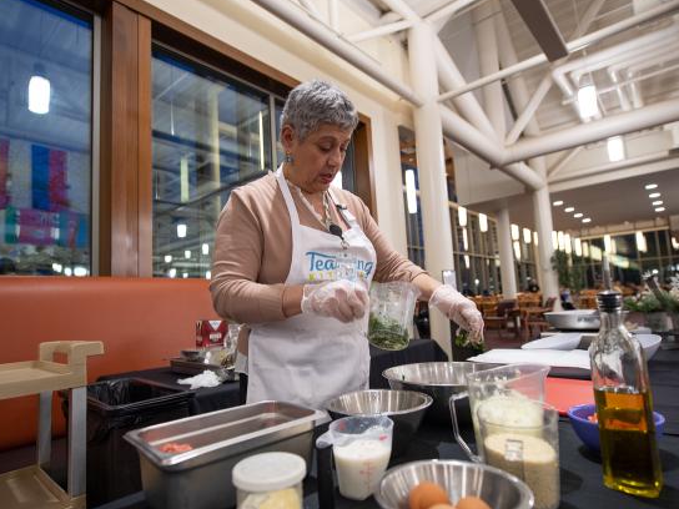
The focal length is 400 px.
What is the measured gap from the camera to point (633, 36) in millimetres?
7900

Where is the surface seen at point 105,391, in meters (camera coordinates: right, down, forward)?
(-0.91, 0.53, 1.52)

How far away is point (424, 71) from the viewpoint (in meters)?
5.70

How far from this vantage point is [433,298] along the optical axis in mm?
1318

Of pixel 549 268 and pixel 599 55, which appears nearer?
pixel 599 55

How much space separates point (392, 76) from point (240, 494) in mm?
5154

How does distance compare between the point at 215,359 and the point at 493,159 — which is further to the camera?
the point at 493,159

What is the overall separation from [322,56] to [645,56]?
5.61 meters

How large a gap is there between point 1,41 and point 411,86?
15.9ft

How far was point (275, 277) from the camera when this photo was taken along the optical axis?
119 cm

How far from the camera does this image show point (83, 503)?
1043 mm

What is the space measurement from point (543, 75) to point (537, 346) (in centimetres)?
934

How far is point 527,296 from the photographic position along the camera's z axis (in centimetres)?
958

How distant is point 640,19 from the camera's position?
452 cm

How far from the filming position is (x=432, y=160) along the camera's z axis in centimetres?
561

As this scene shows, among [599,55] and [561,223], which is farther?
[561,223]

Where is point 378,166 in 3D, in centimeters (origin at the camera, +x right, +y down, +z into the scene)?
(52, -119, 549)

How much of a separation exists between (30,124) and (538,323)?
30.5ft

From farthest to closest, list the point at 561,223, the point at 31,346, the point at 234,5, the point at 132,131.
the point at 561,223 → the point at 234,5 → the point at 132,131 → the point at 31,346

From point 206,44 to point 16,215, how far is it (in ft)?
6.81

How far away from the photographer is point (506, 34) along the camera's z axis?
8.46m

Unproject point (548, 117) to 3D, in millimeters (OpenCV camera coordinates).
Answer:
(5219, -3422, 10419)

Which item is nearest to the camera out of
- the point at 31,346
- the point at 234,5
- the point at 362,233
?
the point at 362,233
